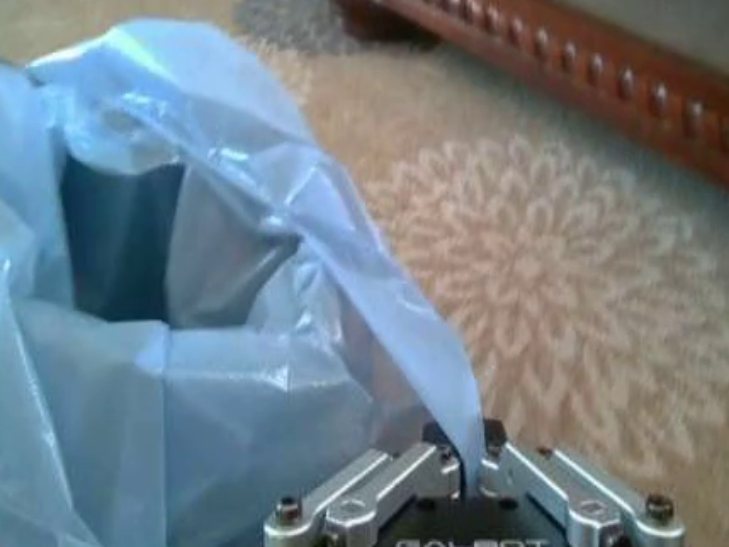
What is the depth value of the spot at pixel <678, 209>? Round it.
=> The spot at pixel <678, 209> is at a depth of 66 cm.
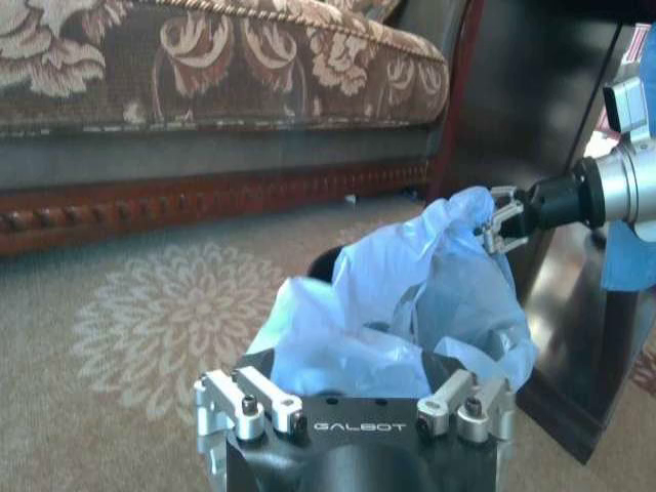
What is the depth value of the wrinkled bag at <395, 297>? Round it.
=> The wrinkled bag at <395, 297> is at a depth of 32 cm.
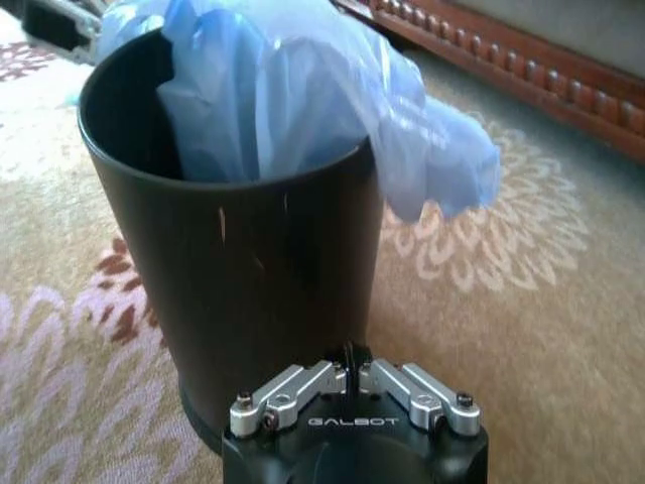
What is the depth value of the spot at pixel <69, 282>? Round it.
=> The spot at pixel <69, 282> is at a depth of 44 cm.
